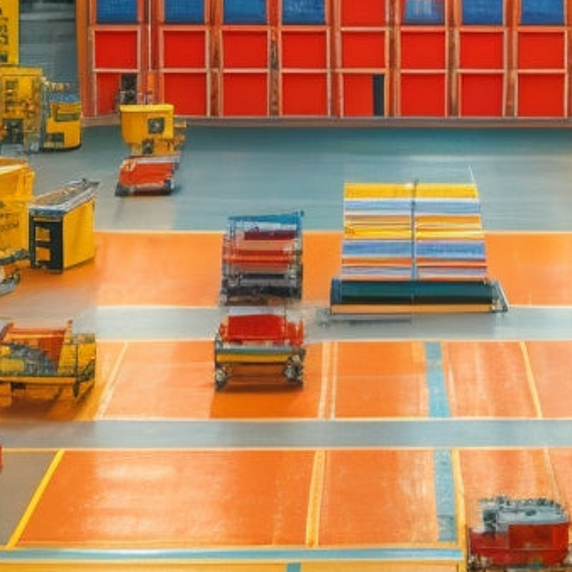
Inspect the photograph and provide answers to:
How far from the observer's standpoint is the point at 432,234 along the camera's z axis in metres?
25.2

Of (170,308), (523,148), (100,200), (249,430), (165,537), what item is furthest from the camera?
(523,148)

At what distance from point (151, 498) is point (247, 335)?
4.07 m

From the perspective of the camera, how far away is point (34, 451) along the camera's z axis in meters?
19.3

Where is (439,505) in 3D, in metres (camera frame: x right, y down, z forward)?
(1.39, 1.99, 17.43)

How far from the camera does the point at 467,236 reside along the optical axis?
2507 cm

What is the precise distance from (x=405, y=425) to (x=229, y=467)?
7.24ft

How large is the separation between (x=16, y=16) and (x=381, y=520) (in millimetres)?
24401

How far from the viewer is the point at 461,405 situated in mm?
20655

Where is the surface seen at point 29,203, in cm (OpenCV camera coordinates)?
(-368, -118, 2795)

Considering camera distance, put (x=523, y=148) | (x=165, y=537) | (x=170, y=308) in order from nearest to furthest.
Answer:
1. (x=165, y=537)
2. (x=170, y=308)
3. (x=523, y=148)

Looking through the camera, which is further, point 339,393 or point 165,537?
point 339,393

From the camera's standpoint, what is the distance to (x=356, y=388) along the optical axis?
2140 centimetres

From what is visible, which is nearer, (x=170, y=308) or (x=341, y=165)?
(x=170, y=308)

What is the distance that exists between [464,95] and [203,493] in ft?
86.5

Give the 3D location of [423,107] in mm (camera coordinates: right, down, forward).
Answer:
(3106, -4024, 43268)

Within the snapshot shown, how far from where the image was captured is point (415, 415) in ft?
66.6

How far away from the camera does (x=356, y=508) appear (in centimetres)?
1740

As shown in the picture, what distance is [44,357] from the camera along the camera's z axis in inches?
824

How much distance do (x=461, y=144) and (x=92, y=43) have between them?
9043 mm

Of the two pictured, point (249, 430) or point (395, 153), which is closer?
point (249, 430)

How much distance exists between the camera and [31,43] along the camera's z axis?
44564 mm

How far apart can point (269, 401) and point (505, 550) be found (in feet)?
21.1
